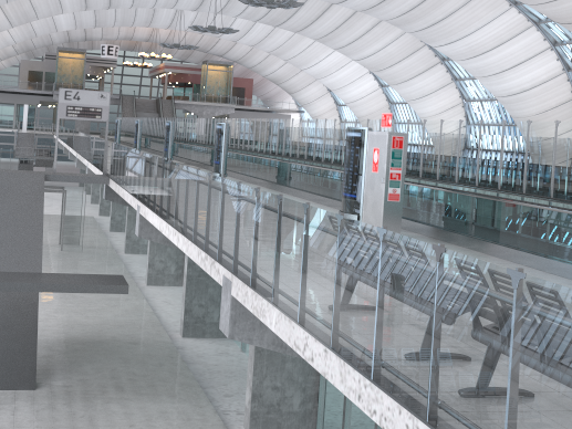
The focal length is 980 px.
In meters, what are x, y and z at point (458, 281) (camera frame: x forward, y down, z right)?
(5.55, 0.37, 0.97)

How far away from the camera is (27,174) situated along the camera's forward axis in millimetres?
28799

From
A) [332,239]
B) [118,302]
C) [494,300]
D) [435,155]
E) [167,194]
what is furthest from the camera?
[118,302]

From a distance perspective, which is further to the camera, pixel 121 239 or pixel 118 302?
pixel 121 239

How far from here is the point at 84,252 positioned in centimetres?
4986

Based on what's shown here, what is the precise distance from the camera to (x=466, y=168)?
65.4 ft

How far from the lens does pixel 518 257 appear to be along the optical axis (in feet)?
47.2

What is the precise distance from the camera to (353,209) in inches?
719

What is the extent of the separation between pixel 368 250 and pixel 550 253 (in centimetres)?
738

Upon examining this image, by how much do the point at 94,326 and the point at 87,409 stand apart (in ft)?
30.5

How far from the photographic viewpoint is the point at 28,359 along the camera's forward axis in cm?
2556

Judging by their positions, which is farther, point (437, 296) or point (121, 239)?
point (121, 239)

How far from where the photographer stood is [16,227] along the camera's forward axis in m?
25.8

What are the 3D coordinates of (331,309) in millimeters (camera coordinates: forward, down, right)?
(7805, 739, 358)

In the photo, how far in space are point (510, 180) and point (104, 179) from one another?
14.8 m

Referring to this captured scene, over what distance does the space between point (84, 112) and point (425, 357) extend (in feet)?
84.6

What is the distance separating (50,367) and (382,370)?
843 inches

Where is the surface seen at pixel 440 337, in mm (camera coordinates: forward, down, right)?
(5758, 712, 900)

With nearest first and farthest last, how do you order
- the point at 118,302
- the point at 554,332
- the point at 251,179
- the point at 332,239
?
the point at 554,332 → the point at 332,239 → the point at 251,179 → the point at 118,302

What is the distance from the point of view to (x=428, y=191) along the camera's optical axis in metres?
17.9

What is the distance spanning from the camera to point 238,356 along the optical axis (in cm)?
2983

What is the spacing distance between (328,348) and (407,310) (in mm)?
1742

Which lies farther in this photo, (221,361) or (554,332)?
(221,361)
